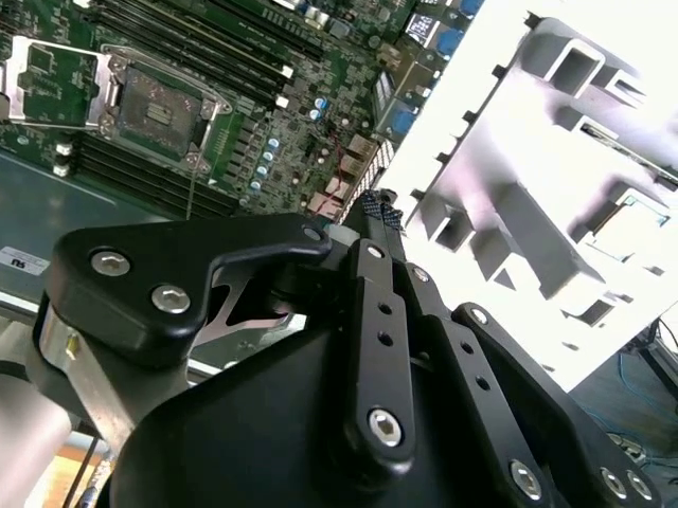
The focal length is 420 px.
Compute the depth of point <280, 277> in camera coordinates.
About 10.8 centimetres
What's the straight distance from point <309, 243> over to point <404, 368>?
About 4.4 centimetres
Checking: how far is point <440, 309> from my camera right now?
About 11.4 centimetres
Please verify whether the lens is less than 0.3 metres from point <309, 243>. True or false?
True
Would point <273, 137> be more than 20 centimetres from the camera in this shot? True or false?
True
